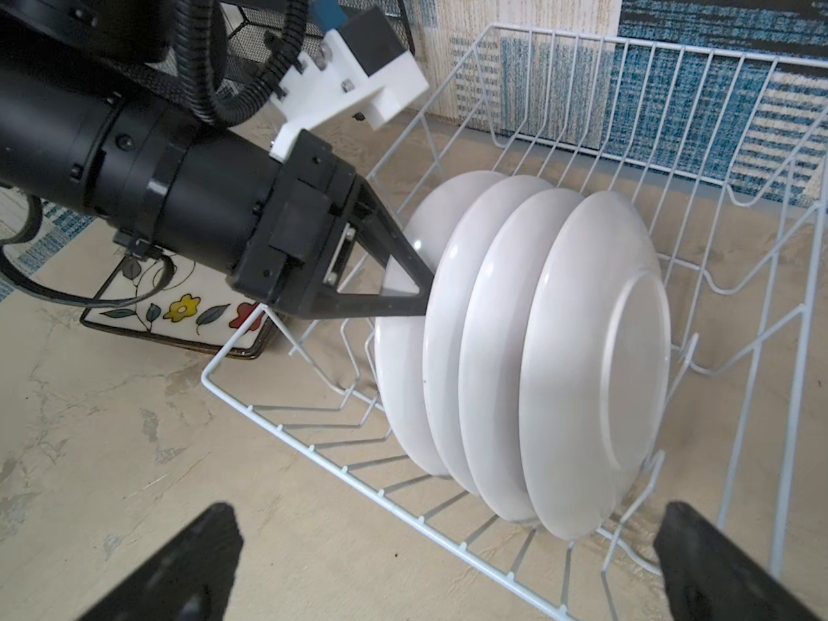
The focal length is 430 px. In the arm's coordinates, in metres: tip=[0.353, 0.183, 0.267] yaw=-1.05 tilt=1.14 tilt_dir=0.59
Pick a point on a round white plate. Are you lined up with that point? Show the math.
Round white plate: at (501, 301)
Where the gripper would land if lowered straight down: (508, 615)
Offset right in the picture ≈ 0.013 m
Offset up in the picture ≈ 0.113 m
Picture right, in the arm's axes = (cos(yaw), sin(yaw)) = (cos(-1.05), sin(-1.05)) = (0.498, -0.867)
Picture up, in the arm's axes = (-sin(yaw), cos(yaw)) = (0.867, 0.498)
Move = offset right × picture right + offset up × picture up = 0.013 × (0.498, -0.867) + 0.113 × (0.867, 0.498) = (0.104, 0.045) m
Target = tip + move = (0.353, 0.183) + (0.104, 0.045) = (0.457, 0.228) m
Distance to move = √(0.104² + 0.045²) = 0.113 m
Lined up (within 0.02 m)? 0.113 ≥ 0.02, so no
